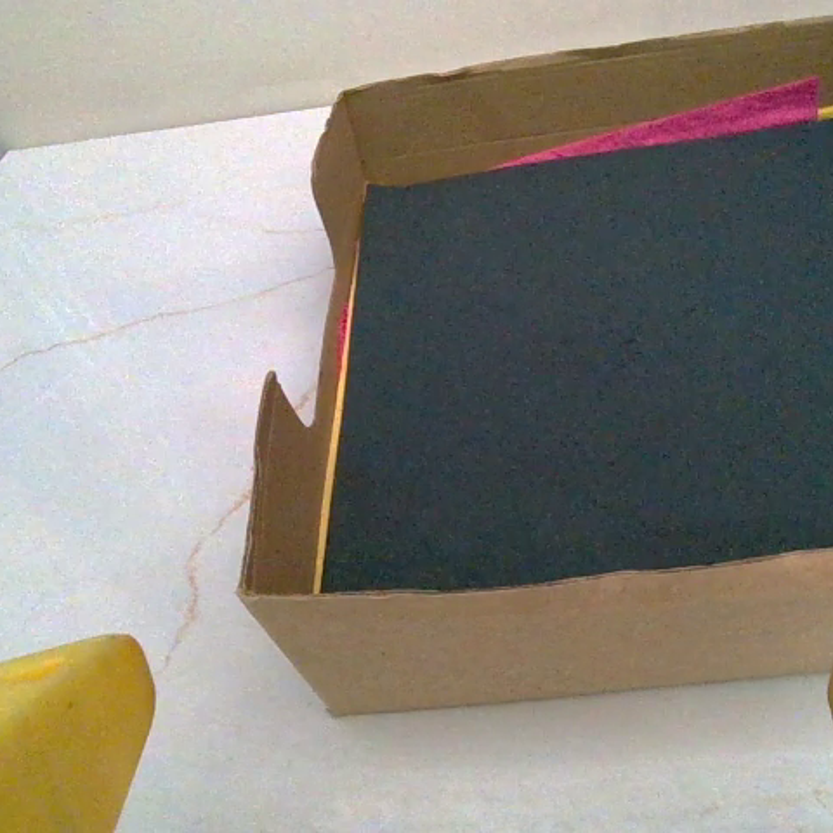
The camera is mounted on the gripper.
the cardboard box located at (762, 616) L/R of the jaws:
right
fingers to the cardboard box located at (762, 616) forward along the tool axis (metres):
0.025
